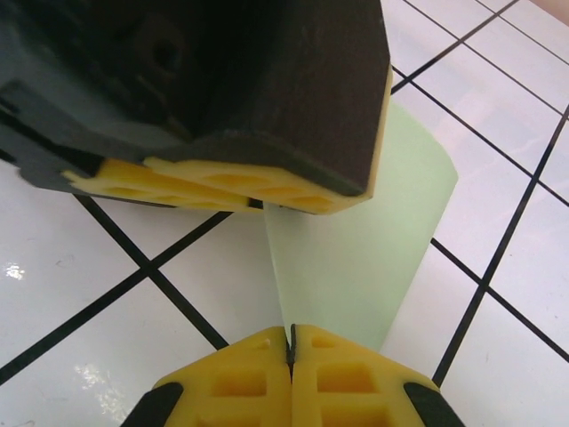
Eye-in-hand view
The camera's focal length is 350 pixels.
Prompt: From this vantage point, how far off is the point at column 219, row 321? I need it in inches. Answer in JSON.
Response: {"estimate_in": 4.6}

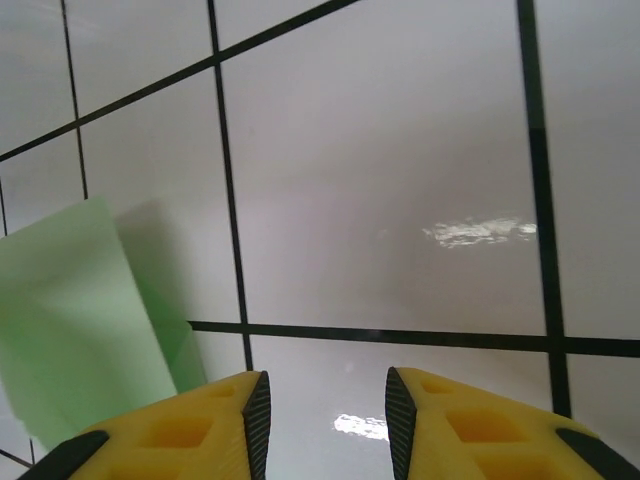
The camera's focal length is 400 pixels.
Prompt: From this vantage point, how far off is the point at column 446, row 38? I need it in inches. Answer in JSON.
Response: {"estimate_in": 4.0}

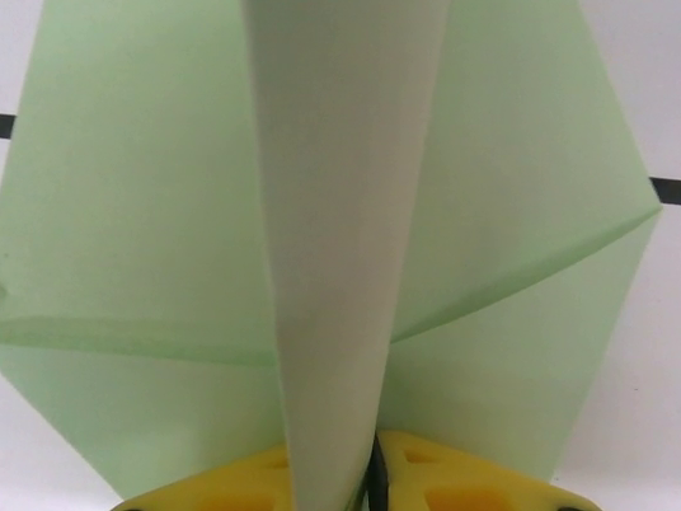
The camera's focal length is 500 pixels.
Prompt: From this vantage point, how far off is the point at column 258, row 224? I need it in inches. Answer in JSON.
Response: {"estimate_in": 3.3}

